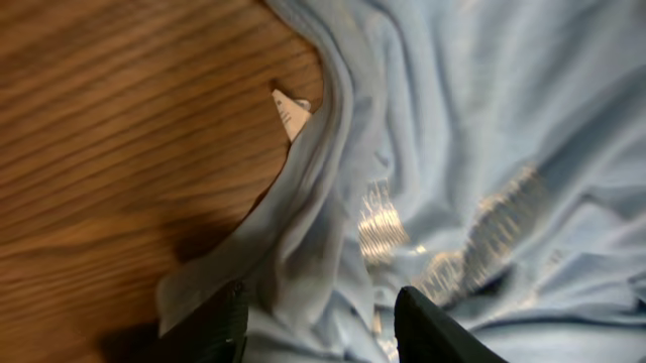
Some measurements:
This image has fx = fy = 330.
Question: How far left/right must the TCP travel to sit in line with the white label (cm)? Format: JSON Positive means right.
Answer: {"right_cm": -1.6}

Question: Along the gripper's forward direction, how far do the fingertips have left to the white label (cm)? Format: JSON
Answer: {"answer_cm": 9.4}

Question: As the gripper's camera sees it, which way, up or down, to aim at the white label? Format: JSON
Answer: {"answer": "up"}

